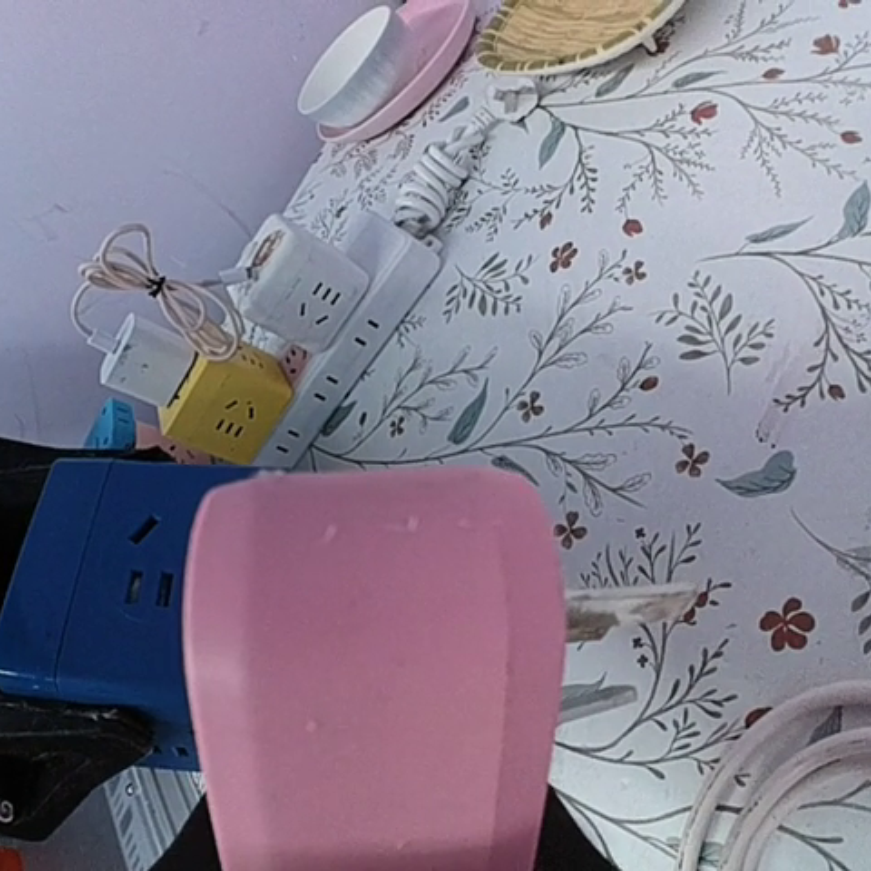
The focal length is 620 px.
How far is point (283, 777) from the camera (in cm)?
4.6
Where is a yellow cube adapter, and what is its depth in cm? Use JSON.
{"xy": [227, 407], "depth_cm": 35.3}
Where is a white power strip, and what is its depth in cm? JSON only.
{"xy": [400, 264], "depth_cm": 34.5}
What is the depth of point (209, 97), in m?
0.58
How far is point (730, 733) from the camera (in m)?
0.15
